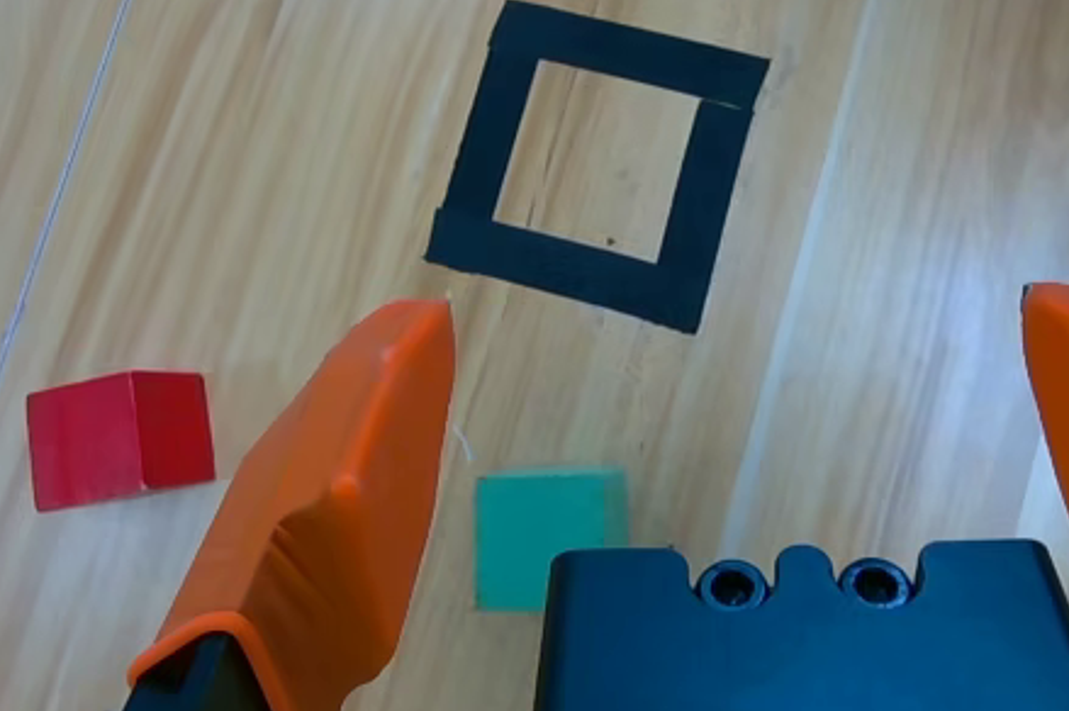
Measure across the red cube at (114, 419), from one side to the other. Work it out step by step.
Physical size ≈ 3.9 cm
Edge pixels: (107, 378), (129, 495)
Size in pixels = √((129 - 107)² + (495 - 378)²) = 119 px
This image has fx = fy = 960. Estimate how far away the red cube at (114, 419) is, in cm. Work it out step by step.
Distance = focal length · physical size / size in pixels = 960 · 3.9 / 119 = 31.5 cm
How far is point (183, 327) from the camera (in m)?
0.357
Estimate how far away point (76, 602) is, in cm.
34.8
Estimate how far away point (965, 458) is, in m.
0.314
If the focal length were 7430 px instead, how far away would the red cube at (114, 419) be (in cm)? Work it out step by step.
Distance = focal length · physical size / size in pixels = 7430 · 3.9 / 119 = 243.5 cm
